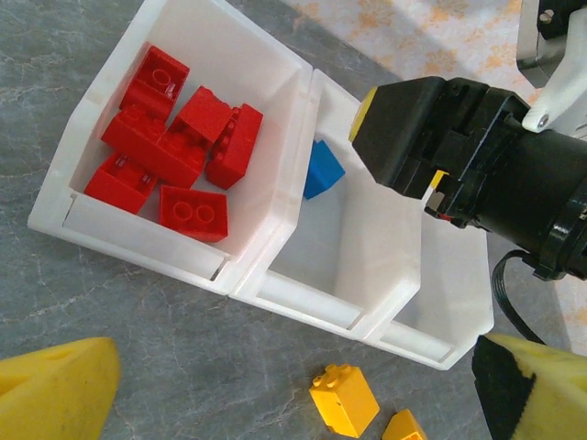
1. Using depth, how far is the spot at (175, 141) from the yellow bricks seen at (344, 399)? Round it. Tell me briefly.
About 22cm.
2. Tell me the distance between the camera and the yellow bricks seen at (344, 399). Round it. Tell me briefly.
26cm, roughly.
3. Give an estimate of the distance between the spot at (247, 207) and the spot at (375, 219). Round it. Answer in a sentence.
It's about 13cm.
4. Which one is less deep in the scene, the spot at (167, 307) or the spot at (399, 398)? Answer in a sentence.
The closer one is the spot at (167, 307).
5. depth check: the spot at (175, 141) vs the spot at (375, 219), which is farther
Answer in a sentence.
The more distant is the spot at (375, 219).
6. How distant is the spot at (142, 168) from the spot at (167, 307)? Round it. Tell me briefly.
approx 10cm
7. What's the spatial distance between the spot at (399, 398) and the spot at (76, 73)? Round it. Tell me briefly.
Approximately 38cm.
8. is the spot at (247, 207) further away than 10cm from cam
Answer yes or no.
Yes
